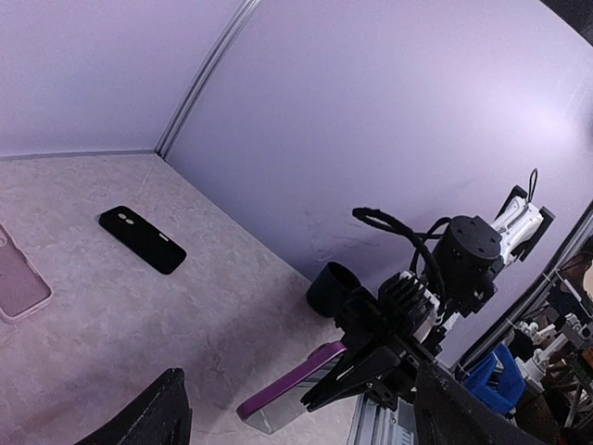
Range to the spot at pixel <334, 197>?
30.6 inches
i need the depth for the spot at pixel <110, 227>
18.2 inches
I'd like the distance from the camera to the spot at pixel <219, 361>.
15.6 inches
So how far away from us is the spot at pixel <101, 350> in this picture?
11.7 inches
